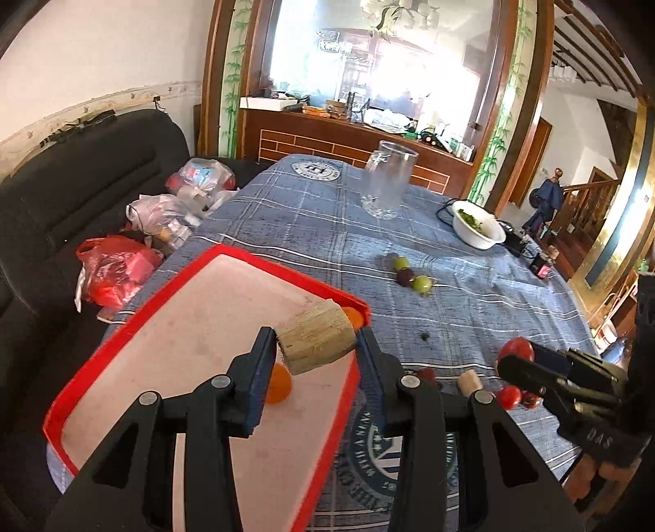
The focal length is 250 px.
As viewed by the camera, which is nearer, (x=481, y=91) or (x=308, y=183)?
(x=308, y=183)

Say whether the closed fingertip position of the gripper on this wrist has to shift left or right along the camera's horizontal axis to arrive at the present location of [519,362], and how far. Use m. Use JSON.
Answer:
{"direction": "right", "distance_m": 0.129}

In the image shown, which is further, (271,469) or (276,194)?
(276,194)

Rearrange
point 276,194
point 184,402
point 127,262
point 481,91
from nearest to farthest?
point 184,402
point 276,194
point 127,262
point 481,91

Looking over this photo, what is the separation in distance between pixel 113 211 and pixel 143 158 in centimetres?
28.4

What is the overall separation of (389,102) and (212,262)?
4.217ft

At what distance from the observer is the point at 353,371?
21.7cm

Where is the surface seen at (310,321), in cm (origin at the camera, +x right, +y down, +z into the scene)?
(-0.2, 2.4, 11.2)

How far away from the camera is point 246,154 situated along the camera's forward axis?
1267mm

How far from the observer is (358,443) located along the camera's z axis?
0.180m

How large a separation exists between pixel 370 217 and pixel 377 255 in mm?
141

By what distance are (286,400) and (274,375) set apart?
0.033m

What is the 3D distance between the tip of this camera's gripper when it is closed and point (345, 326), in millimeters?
24

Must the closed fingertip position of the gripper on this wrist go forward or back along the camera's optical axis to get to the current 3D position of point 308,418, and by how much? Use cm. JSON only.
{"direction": "forward", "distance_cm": 5.9}

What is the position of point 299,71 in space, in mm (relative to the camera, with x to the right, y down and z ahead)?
(-90, -1114, 1109)

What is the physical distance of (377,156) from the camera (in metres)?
0.412

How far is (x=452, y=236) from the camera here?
0.514m

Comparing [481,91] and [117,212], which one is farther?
[481,91]

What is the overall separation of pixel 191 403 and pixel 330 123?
47.72 inches

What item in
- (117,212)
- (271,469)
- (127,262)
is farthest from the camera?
(117,212)

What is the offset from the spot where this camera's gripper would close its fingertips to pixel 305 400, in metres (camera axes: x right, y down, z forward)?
(-0.008, 0.082, 0.072)

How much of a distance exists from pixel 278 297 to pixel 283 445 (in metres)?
0.166

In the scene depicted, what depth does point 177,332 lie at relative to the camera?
220 millimetres

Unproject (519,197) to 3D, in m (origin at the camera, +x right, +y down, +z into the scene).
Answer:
(4.193, -1.464, 3.749)

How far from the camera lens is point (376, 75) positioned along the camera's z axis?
1.010 m

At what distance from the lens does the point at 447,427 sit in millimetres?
62

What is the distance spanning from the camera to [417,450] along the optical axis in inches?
1.91
